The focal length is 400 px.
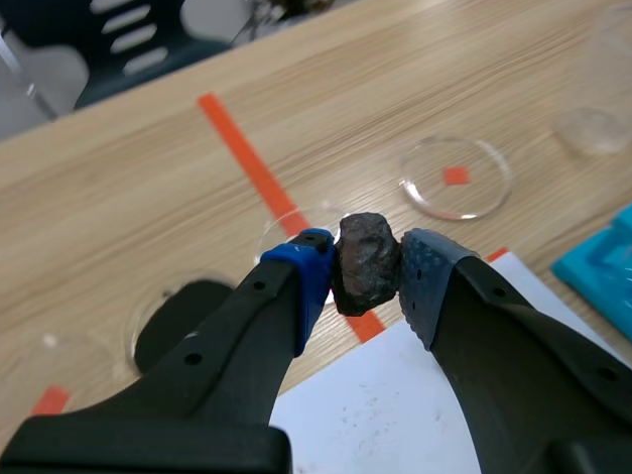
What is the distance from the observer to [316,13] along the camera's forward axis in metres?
1.832

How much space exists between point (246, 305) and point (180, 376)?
2.6 cm

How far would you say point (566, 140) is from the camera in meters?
0.347

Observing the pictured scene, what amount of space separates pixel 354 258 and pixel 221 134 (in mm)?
296

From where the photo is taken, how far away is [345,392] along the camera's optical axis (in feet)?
0.814

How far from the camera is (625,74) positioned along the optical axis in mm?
282

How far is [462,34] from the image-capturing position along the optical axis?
1.507 feet

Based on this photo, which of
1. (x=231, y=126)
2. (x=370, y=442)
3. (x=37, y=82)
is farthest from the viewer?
(x=37, y=82)

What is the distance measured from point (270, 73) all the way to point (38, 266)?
0.298m

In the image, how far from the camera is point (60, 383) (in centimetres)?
26.6

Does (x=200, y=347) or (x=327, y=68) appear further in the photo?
(x=327, y=68)

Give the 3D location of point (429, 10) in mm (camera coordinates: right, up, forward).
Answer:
(142, 284, 494)

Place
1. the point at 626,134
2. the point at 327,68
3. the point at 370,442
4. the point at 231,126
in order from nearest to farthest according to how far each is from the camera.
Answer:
the point at 370,442
the point at 626,134
the point at 231,126
the point at 327,68

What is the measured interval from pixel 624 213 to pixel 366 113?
240 millimetres

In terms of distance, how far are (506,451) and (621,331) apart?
0.227 m

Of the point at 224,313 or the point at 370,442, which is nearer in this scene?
the point at 224,313

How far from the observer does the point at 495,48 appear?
1.442 ft

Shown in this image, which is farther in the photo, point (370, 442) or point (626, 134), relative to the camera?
point (626, 134)

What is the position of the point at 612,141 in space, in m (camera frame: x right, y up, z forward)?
(0.249, 0.080, 0.328)

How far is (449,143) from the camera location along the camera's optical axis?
36.2 cm

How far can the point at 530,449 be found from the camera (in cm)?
8.0

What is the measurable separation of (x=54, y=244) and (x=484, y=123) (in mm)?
398

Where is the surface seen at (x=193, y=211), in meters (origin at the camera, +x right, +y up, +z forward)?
(-0.106, 0.022, 0.342)
